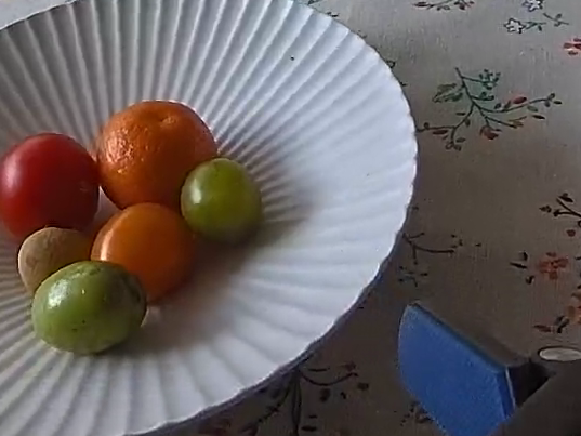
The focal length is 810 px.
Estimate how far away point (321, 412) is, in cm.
21.4
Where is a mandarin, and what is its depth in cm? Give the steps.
Pixel: (150, 148)
Edge pixels: (96, 155), (218, 155)
Apparent size = 218 - 96 = 122 px
Physical size ~ 4.0 cm
Depth = focal length * physical size / apparent size = 810 * 4.0 / 122 = 26.6 cm
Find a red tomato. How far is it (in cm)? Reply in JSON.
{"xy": [48, 177], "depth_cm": 26.8}
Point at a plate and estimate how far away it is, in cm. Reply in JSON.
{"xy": [294, 95], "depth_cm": 28.3}
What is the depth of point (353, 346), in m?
0.228
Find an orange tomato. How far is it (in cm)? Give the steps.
Pixel: (150, 241)
Edge pixels: (112, 218), (188, 275)
Apparent size = sqrt((188 - 112)**2 + (275 - 218)**2) = 95 px
Physical size ~ 2.9 cm
Depth = focal length * physical size / apparent size = 810 * 2.9 / 95 = 24.7 cm
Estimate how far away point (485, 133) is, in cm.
28.0
